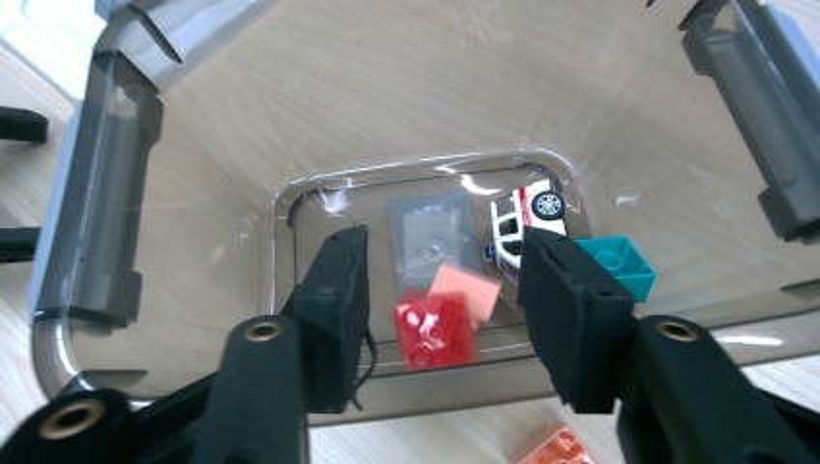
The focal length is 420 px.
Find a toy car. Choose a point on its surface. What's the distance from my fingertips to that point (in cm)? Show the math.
Where the fingertips would meet: pixel (442, 256), depth: about 11.2 cm
Toy car: pixel (530, 207), depth: about 21.7 cm
Forward = object depth - fingertip depth = 21.7 - 11.2 = 10.5 cm
Right of the fingertips: about 5.4 cm
Down from the fingertips: about -1.9 cm
Straight-line distance = sqrt(forward^2 + right^2 + down^2) = sqrt(10.5^2 + 5.4^2 + (-1.9)^2) = 12.0 cm
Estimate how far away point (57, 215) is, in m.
0.129
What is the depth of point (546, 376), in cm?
10.0
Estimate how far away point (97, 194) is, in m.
0.137
